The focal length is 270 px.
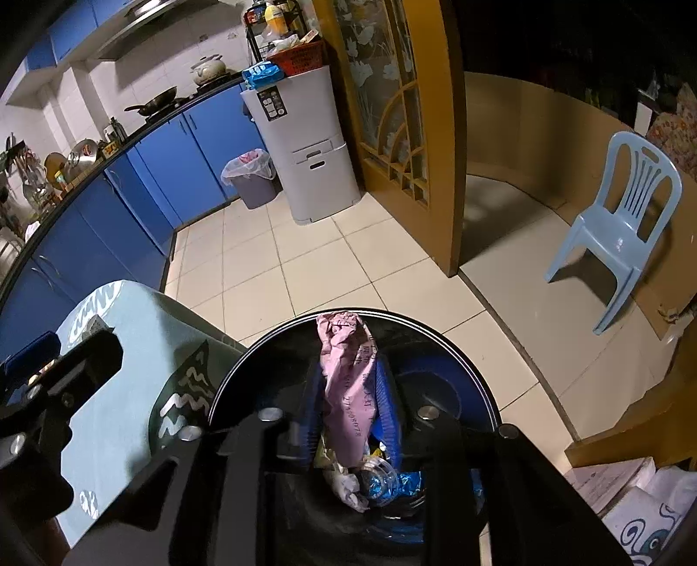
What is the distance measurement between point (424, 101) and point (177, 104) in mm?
1543

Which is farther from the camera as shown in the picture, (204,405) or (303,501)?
(303,501)

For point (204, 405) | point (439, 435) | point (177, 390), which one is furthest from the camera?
point (204, 405)

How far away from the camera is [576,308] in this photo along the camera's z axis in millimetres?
650

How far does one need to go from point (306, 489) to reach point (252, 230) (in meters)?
1.304

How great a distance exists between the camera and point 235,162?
4.407ft

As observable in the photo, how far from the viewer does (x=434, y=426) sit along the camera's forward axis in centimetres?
7.0

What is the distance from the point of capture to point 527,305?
716 millimetres

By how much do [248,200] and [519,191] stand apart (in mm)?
1500

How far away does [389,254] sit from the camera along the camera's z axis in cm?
101.2

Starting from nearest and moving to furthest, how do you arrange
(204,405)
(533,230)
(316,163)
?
1. (204,405)
2. (533,230)
3. (316,163)

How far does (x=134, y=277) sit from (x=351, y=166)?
3.843 feet

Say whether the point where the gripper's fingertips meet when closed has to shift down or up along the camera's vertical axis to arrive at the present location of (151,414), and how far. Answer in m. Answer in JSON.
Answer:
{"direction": "down", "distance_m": 0.058}

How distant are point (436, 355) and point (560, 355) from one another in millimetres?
717

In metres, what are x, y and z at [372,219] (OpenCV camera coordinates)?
(0.104, -0.344, 1.169)

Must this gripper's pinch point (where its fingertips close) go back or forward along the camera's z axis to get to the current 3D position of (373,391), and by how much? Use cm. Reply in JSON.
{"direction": "back", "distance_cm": 2.0}

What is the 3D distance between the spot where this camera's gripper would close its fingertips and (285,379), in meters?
0.122

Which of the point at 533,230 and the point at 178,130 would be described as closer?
the point at 533,230

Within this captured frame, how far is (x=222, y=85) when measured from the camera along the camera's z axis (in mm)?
1041

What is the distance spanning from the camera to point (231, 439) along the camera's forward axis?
0.226 ft

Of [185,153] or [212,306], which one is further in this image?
[185,153]

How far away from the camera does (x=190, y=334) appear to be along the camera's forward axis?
0.233 m

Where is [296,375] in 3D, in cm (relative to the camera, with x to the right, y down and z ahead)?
(-4.8, 7.4, 23.3)

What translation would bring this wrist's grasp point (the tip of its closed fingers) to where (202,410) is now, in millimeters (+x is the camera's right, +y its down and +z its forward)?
(-124, 60, 55)

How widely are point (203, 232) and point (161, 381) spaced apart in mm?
1591

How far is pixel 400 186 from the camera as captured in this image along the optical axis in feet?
2.960

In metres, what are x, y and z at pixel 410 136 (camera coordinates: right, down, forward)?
(0.180, -0.468, 0.669)
